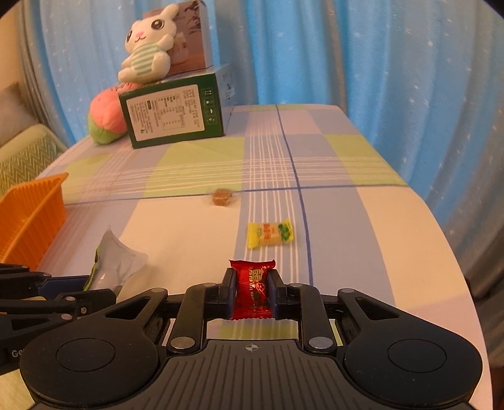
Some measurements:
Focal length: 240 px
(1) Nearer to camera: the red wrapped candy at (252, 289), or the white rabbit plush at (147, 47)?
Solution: red wrapped candy
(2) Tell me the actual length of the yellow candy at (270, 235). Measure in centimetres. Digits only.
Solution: 4.7
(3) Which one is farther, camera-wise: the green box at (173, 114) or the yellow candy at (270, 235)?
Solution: green box
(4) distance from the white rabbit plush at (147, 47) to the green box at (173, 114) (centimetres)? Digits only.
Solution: 16.2
